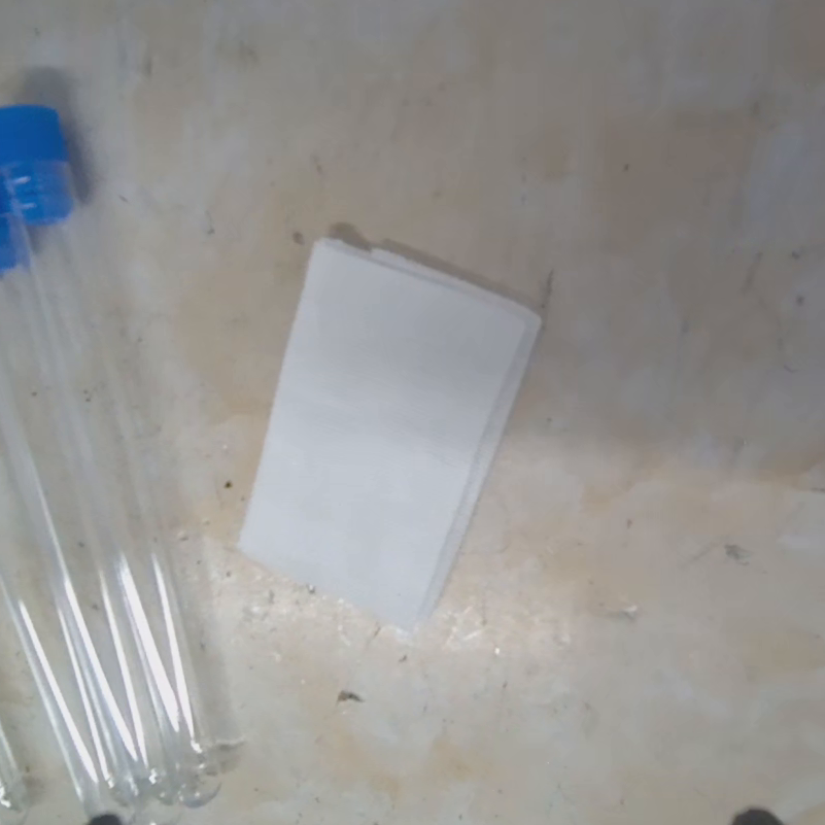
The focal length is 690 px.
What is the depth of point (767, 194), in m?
0.133
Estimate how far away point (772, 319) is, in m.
0.138
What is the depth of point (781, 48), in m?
0.127
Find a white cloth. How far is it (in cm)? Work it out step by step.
Pixel: (408, 349)
Edge pixels: (316, 587), (434, 270)
Size in pixels = √((434 − 316)² + (587 − 270)²) = 338 px
Physical size ≈ 7.6 cm
Depth = focal length × physical size / size in pixels = 690 × 7.6 / 338 = 15.5 cm
